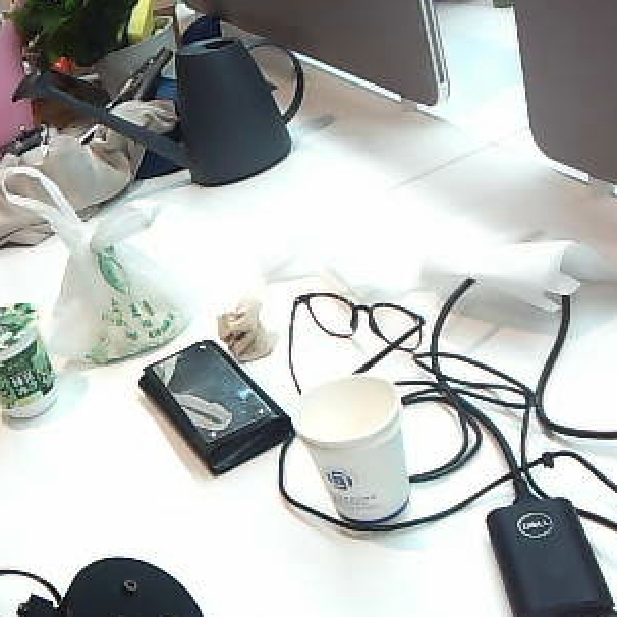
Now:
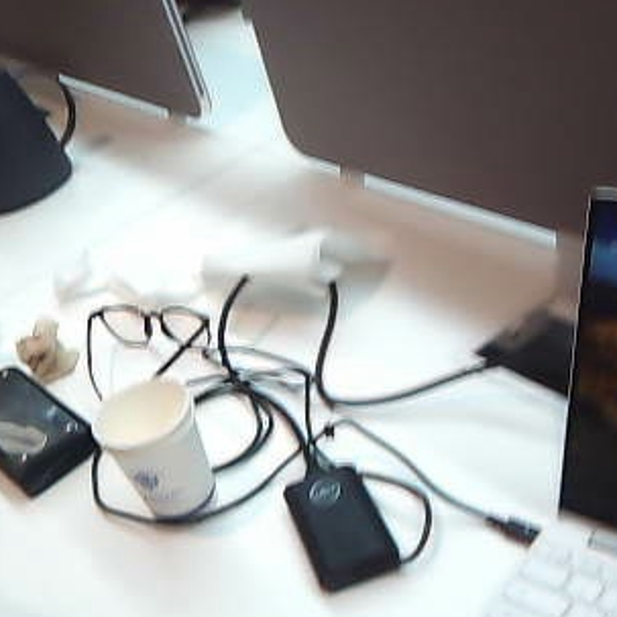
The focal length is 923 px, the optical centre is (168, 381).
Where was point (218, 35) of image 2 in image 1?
[462, 21]
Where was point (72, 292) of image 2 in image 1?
[279, 273]
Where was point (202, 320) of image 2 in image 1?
[416, 321]
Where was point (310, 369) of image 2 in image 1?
[531, 389]
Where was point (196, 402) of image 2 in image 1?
[402, 406]
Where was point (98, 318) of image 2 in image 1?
[304, 304]
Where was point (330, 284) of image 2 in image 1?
[564, 299]
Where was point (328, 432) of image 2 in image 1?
[546, 461]
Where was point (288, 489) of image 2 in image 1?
[491, 514]
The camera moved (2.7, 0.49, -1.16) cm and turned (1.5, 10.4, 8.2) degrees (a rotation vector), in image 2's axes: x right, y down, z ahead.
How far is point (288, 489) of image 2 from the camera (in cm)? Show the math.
In image 1: (491, 514)
Lens distortion: small
Without the rotation = (491, 514) rotated by (-1.5, -10.4, -8.2) degrees = (330, 498)
Disparity in x = 330 - 288 = 42 px
Pixels from centre = 330 - 168 = 162 px
Depth = (focal length * move right - pixels from centre * move ahead) / disparity = (923 * 2.7 - 162 * (-1.16)) / 42 = (2492.1 - (-187.92)) / 42 = 2680.02 / 42 = 63.8 cm
